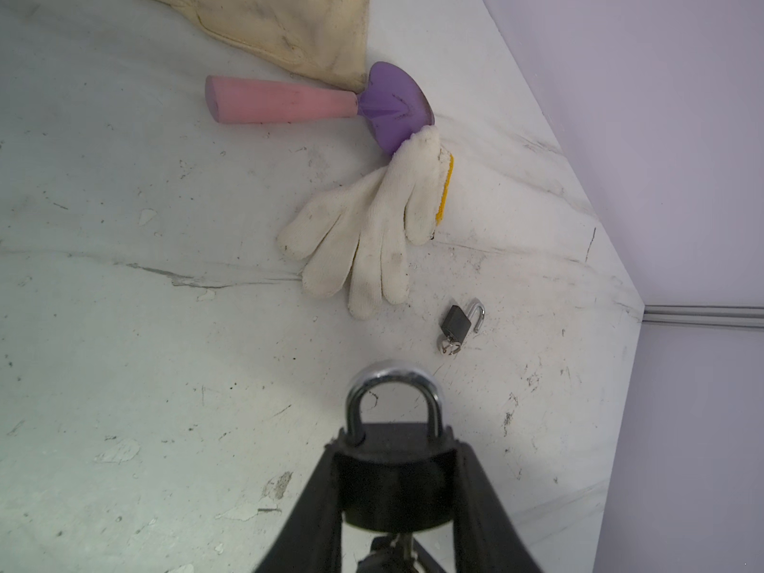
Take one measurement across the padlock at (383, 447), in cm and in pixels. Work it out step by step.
Actual span ≈ 3.1 cm
Opposite edges: (341, 445), (455, 451)
Span in the image = √((455 − 341)² + (451 − 445)²) = 114 px
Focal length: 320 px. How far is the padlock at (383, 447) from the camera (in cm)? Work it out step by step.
Depth = focal length × actual span / span in the image = 320 × 3.1 / 114 = 8.7 cm
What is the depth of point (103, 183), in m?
0.185
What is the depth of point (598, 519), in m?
0.552
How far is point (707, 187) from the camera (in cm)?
46.9
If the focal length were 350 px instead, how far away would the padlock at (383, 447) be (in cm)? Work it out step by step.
Depth = focal length × actual span / span in the image = 350 × 3.1 / 114 = 9.5 cm
